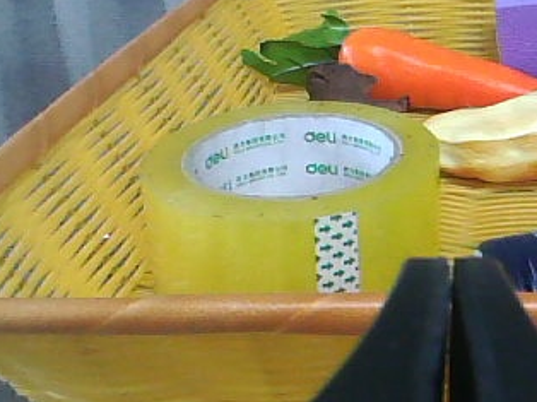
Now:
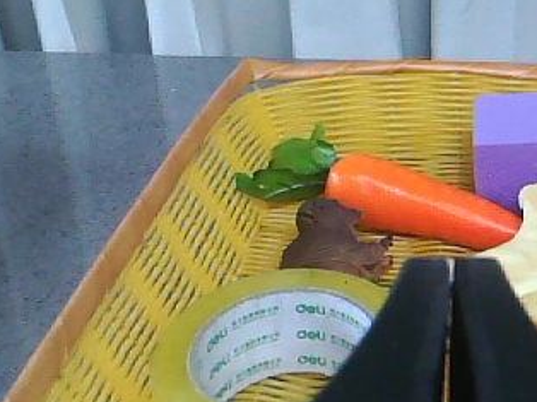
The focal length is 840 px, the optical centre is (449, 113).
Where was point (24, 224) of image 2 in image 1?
[21, 118]
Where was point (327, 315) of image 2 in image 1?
[338, 143]
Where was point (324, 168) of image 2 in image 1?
[335, 45]
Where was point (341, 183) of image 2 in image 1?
[354, 54]
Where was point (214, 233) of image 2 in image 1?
[218, 97]
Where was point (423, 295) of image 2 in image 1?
on the gripper
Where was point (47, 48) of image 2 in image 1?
out of view
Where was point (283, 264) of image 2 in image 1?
hidden
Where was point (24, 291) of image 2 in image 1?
hidden
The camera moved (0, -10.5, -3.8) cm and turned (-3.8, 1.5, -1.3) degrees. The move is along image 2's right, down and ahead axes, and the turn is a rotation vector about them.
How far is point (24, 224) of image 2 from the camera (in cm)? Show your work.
Same point in image 1: (21, 118)
Lens distortion: small
Without the rotation = (21, 118) rotated by (3.8, -1.5, 1.3) degrees = (-7, 52)
Shift in y = 52 - 224 = -172 px
Pixels from centre = 52 - 113 = -61 px
Depth = (focal length * move down - pixels from centre * move ahead) / shift = (840 * (-10.5) - (-61) * (-3.8)) / (-172) = (-8820 - 231.8) / (-172) = -9051.8 / (-172) = 52.6 cm
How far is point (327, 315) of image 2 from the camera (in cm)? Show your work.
Same point in image 1: (338, 143)
Lens distortion: small
Without the rotation = (338, 143) rotated by (3.8, -1.5, 1.3) degrees = (316, 84)
Shift in y = 84 - 315 = -231 px
Pixels from centre = 84 - 113 = -29 px
Depth = (focal length * move down - pixels from centre * move ahead) / shift = (840 * (-10.5) - (-29) * (-3.8)) / (-231) = (-8820 - 110.2) / (-231) = -8930.2 / (-231) = 38.7 cm
